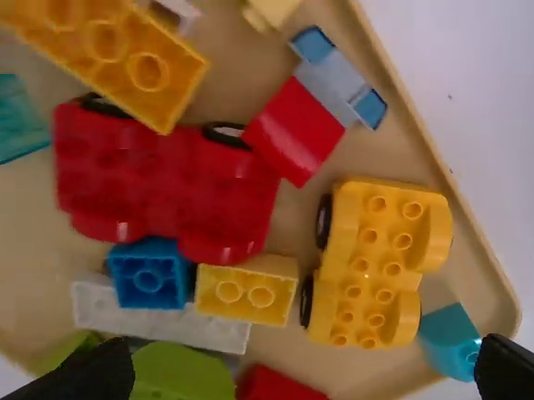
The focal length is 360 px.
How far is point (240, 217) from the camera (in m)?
0.167
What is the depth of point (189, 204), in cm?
16.6
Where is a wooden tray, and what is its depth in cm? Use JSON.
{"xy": [398, 139], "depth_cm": 17.6}
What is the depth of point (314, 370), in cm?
25.1
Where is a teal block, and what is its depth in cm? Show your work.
Location: (449, 342)
Endpoints: (437, 310), (470, 381)
Size in pixels = sqrt((470 - 437)^2 + (381 - 310)^2) = 78 px
Actual size: about 4.4 cm
Distance = focal length * actual size / size in pixels = 360 * 4.4 / 78 = 20.3 cm
